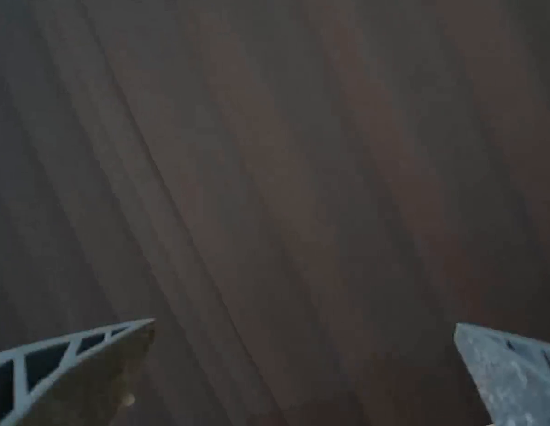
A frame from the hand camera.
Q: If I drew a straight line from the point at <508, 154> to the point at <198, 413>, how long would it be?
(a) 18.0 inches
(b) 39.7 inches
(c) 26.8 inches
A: b
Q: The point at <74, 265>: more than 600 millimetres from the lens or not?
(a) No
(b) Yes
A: b
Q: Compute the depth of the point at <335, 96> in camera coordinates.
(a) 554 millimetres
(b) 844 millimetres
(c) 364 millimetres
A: b
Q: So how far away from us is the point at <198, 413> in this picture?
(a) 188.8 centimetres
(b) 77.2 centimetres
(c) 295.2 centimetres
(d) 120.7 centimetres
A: d
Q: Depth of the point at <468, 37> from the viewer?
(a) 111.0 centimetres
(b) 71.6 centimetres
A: b
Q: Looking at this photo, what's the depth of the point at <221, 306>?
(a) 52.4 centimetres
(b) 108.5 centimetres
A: b
